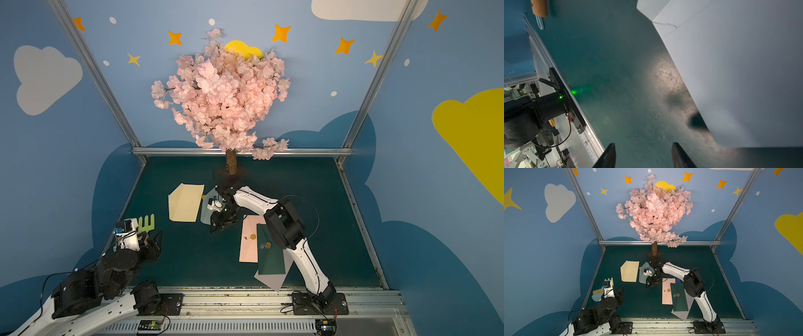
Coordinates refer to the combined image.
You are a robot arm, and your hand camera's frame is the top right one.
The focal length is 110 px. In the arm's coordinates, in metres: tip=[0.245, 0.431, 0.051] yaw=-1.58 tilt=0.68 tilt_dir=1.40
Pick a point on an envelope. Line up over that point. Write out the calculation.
Envelope: pixel (742, 62)
Where the gripper would land: (664, 125)
Error right in the picture ≈ 0.047 m
Error up in the picture ≈ 0.069 m
Picture right, in the arm's axes = (cos(yaw), sin(yaw)) = (cos(-1.58), sin(-1.58)) = (-0.009, -1.000)
Picture up, in the arm's axes = (-sin(yaw), cos(yaw)) = (1.000, -0.009)
Move = error right × picture right + error up × picture up = 0.047 × (-0.009, -1.000) + 0.069 × (1.000, -0.009) = (0.069, -0.048) m
Target = tip + move = (0.245, 0.431) + (0.069, -0.048) = (0.314, 0.383) m
Distance to move = √(0.069² + (-0.048)²) = 0.084 m
Lined up already (within 0.02 m)? 0.084 ≥ 0.02, so no
